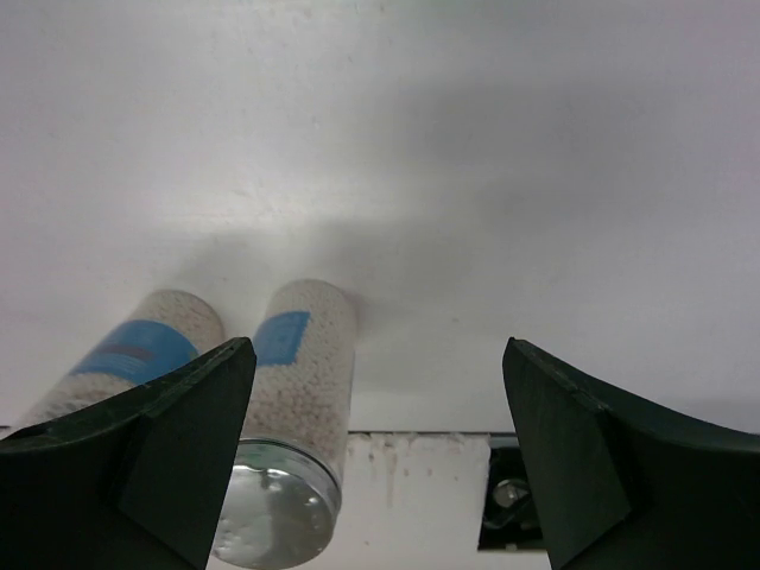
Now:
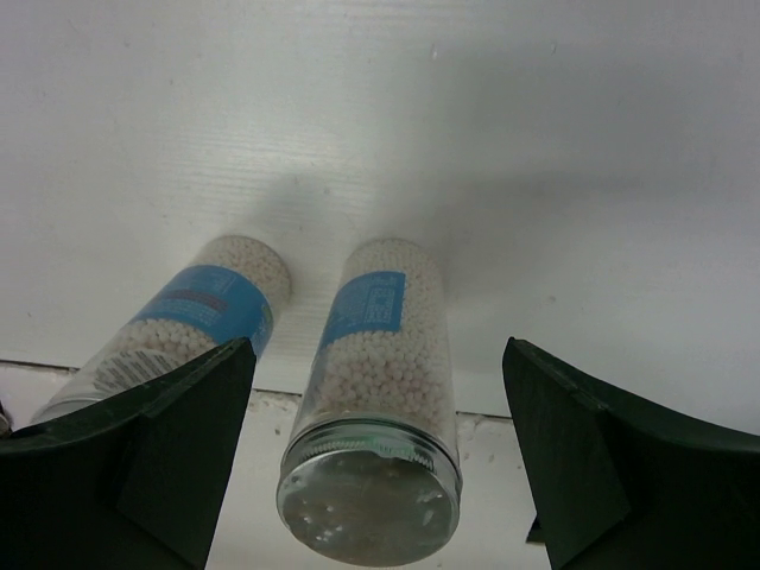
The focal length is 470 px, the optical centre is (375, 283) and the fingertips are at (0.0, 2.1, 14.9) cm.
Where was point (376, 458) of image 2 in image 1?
[260, 474]
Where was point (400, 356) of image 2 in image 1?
[290, 385]
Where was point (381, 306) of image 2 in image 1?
[281, 343]
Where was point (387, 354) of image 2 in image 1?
[279, 384]
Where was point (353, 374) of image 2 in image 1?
[253, 403]
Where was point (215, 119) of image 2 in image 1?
[147, 183]
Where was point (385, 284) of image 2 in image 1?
[289, 323]
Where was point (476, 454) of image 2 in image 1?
[415, 469]
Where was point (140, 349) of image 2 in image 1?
[69, 401]
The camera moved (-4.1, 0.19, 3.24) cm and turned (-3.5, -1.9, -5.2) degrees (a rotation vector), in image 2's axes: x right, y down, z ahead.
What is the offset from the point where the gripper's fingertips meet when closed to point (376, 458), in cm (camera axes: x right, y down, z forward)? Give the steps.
Match in image 1: (260, 474)
Lens distortion: small
With the camera's turn undone = (260, 474) rotated by (3.5, 1.9, 5.2) degrees = (264, 430)
Disparity in x = 264 − 376 = -112 px
Pixels from centre = 264 − 375 = -111 px
Depth = (focal length × move right − pixels from centre × move ahead) / disparity = (470 × (-4.1) − (-111) × 3.24) / (-112) = (-1927 − (-359.64)) / (-112) = -1567.36 / (-112) = 14.0 cm
Right of the camera = (x − centre x) × depth / focal length = (376 − 375) × 14.0 / 470 = 0.0 cm
Down from the camera = (y − centre y) × depth / focal length = (458 − 283) × 14.0 / 470 = 5.2 cm
From the fingertips = (right, down, depth) − fingertips = (0.0, 5.2, 14.0) − (0.0, 2.1, 14.9) = (0.0, 3.1, -0.9) cm
Between the fingers? maybe
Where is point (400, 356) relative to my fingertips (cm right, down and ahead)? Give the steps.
Match in image 1: (290, 385)
Lens distortion: small
With the camera's turn undone = (290, 385) rotated by (3.5, 1.9, 5.2) degrees = (299, 348)
Disparity in x = 299 − 400 = -101 px
Pixels from centre = 299 − 375 = -76 px
Depth = (focal length × move right − pixels from centre × move ahead) / disparity = (470 × (-4.1) − (-76) × 3.24) / (-101) = (-1927 − (-246.24)) / (-101) = -1680.76 / (-101) = 16.6 cm
Right of the camera = (x − centre x) × depth / focal length = (400 − 375) × 16.6 / 470 = 0.9 cm
Down from the camera = (y − centre y) × depth / focal length = (356 − 283) × 16.6 / 470 = 2.6 cm
From the fingertips = (right, down, depth) − fingertips = (0.9, 2.6, 16.6) − (0.0, 2.1, 14.9) = (0.9, 0.5, 1.7) cm
Between the fingers? maybe
